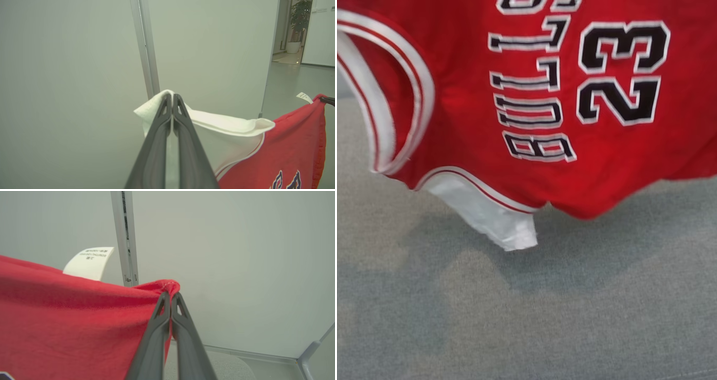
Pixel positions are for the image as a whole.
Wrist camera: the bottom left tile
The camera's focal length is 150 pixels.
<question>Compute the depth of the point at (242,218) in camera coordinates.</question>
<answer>Maybe 54.5 centimeters.</answer>
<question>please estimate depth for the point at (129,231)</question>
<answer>63.3 centimeters from the camera.</answer>
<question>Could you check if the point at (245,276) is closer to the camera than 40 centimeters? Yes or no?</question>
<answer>no</answer>
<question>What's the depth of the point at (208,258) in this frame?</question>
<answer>64.0 centimeters, roughly.</answer>
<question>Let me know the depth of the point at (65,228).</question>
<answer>Its depth is about 65.4 centimeters.</answer>
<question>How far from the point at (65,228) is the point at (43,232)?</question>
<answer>Just about 12.2 centimeters.</answer>
